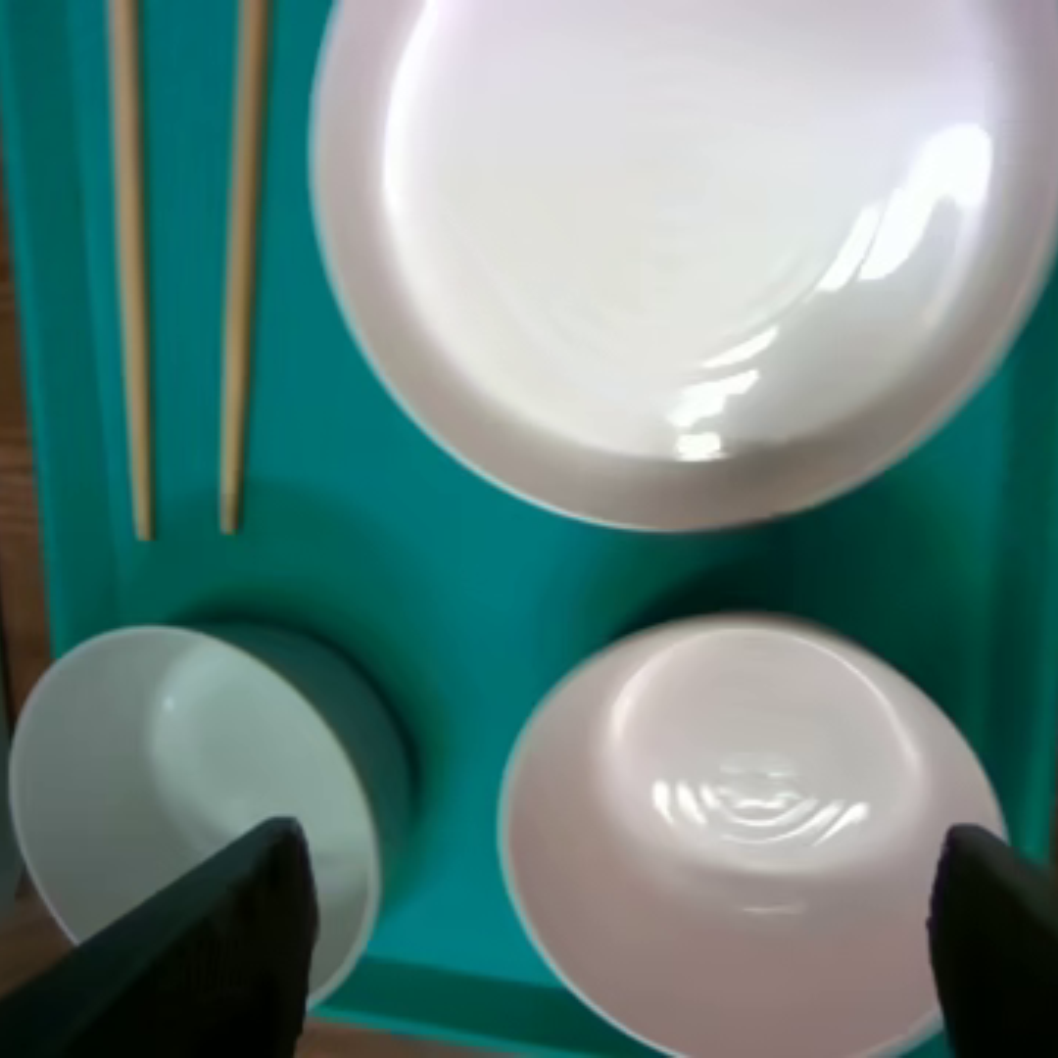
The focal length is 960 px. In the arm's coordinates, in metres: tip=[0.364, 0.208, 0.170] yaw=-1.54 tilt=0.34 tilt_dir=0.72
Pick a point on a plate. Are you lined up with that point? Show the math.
Plate: pixel (689, 210)
Going straight down, the gripper lands at: (759, 548)
Error right in the picture ≈ -0.020 m
Error up in the picture ≈ 0.090 m
Picture right, in the arm's axes = (cos(yaw), sin(yaw)) = (cos(-1.54), sin(-1.54)) = (0.031, -1.000)
Picture up, in the arm's axes = (-sin(yaw), cos(yaw)) = (1.000, 0.031)
Move = error right * picture right + error up * picture up = -0.020 * (0.031, -1.000) + 0.090 * (1.000, 0.031) = (0.089, 0.023) m
Target = tip + move = (0.364, 0.208) + (0.089, 0.023) = (0.453, 0.231) m
Distance to move = sqrt(0.089^2 + 0.023^2) = 0.092 m
Lined up (within 0.02 m)? 0.092 >= 0.02, so no
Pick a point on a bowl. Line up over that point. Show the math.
Bowl: pixel (204, 730)
Going straight down, the gripper lands at: (759, 548)
Error right in the picture ≈ -0.179 m
Error up in the picture ≈ -0.069 m
Picture right, in the arm's axes = (cos(yaw), sin(yaw)) = (cos(-1.54), sin(-1.54)) = (0.031, -1.000)
Picture up, in the arm's axes = (-sin(yaw), cos(yaw)) = (1.000, 0.031)
Move = error right * picture right + error up * picture up = -0.179 * (0.031, -1.000) + (-0.069) * (1.000, 0.031) = (-0.075, 0.177) m
Target = tip + move = (0.364, 0.208) + (-0.075, 0.177) = (0.289, 0.385) m
Distance to move = sqrt((-0.075)^2 + 0.177^2) = 0.192 m
Already lined up (within 0.02 m)? 0.192 >= 0.02, so no
